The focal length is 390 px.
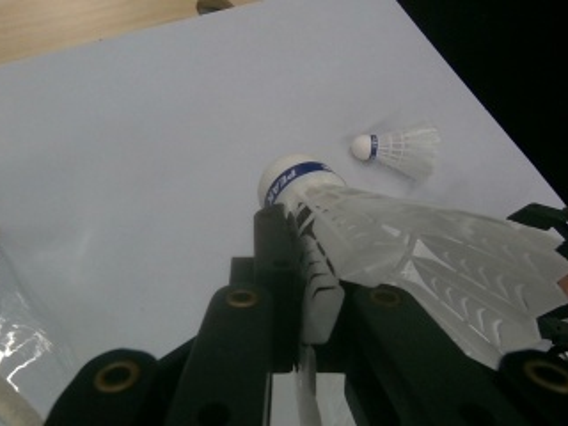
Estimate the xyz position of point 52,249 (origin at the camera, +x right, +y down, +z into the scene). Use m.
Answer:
(-0.176, 0.028, 0.279)

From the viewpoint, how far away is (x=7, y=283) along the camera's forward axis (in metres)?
0.260

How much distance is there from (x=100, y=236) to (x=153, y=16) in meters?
0.264

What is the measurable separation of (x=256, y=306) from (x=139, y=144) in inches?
11.91

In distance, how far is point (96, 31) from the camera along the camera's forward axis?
0.380m

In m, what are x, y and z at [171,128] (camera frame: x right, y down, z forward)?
(-0.105, -0.078, 0.351)

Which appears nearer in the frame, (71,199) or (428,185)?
(71,199)

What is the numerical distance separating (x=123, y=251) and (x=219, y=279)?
8.0 centimetres

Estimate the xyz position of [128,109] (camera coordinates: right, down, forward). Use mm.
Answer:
(-142, -95, 342)

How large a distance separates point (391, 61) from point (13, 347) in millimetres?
493

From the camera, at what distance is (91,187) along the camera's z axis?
0.305m

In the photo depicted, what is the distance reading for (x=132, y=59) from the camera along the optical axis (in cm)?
36.1

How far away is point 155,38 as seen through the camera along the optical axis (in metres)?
0.379

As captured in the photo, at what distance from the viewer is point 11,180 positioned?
0.284 m

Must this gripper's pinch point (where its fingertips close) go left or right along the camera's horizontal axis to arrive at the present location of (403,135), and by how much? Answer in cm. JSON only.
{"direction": "right", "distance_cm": 11.9}

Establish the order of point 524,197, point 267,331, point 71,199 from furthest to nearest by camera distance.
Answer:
point 524,197, point 71,199, point 267,331

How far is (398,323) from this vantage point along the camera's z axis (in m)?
0.066

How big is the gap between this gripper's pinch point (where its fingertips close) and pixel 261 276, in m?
0.037

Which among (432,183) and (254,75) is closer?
(254,75)

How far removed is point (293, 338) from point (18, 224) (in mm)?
282

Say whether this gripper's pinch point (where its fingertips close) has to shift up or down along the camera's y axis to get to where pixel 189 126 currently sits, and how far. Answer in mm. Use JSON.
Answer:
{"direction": "up", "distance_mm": 89}

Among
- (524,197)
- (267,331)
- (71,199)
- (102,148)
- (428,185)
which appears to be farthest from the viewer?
(524,197)

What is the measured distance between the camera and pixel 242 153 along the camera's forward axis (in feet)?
1.214

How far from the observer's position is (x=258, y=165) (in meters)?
0.371

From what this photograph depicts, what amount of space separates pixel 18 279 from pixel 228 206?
0.172 meters

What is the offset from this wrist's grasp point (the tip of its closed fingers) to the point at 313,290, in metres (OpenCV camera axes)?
(0.005, 0.008, -0.036)
